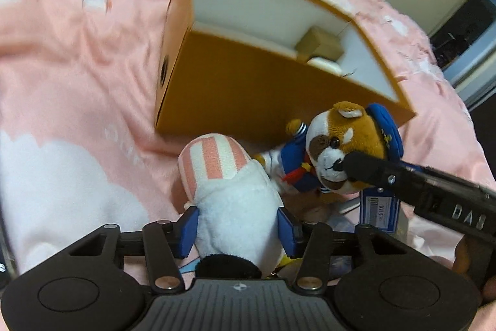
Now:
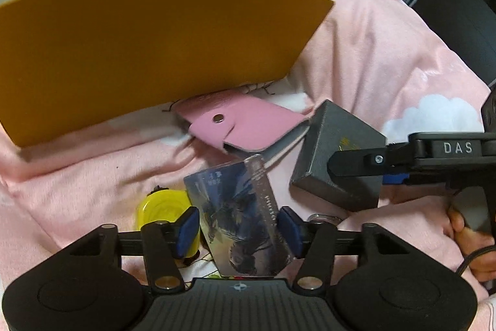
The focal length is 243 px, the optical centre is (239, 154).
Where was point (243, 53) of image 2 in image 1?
hidden
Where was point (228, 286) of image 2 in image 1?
on the gripper
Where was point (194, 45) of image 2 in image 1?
hidden
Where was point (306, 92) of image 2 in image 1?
hidden
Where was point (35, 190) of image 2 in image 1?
[162, 162]
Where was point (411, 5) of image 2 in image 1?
[471, 109]
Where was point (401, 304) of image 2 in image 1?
on the gripper
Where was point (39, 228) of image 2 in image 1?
[157, 193]
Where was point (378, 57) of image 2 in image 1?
[430, 159]
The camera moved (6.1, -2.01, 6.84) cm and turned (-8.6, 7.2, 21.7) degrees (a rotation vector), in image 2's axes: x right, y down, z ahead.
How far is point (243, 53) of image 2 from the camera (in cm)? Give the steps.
Match in image 1: hidden, so can't triangulate
Depth by eye ≈ 19.9 cm
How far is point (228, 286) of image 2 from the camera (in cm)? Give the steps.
Match in image 1: it moves with the camera, so can't triangulate
Depth by eye ≈ 6.0 cm
